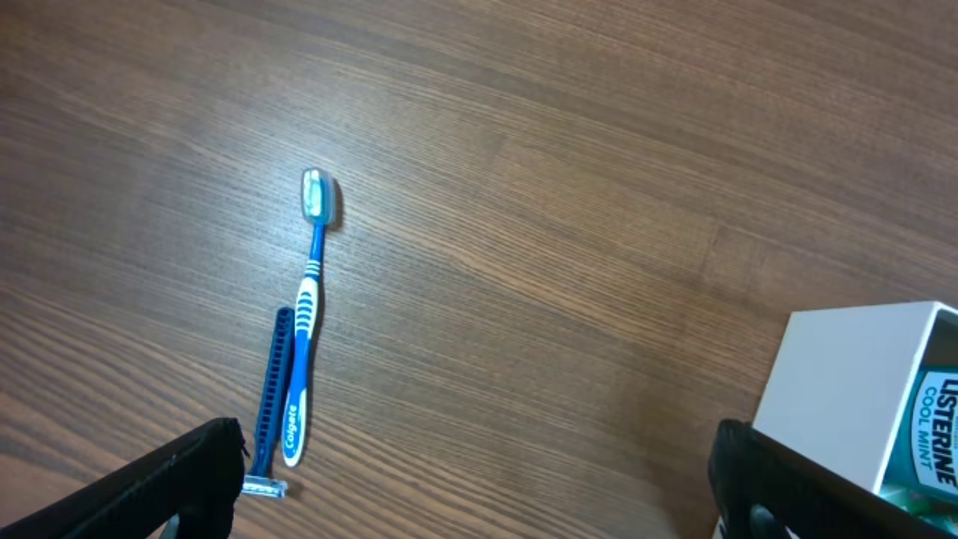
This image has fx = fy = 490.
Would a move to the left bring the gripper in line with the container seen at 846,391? no
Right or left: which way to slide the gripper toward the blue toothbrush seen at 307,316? Left, I think.
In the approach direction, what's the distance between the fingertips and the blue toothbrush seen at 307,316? Looks like 19.3 cm.
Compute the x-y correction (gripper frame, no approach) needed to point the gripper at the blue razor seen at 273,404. Shift 12.8 cm left and 13.6 cm down.
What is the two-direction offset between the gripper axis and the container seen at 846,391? The gripper should go 19.6 cm right and 9.8 cm down.
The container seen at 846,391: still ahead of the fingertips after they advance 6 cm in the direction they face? yes
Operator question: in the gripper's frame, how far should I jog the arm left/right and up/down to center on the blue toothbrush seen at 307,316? Go 10.9 cm left and 9.0 cm down.
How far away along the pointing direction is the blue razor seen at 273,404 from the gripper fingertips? About 16.3 cm, forward only.
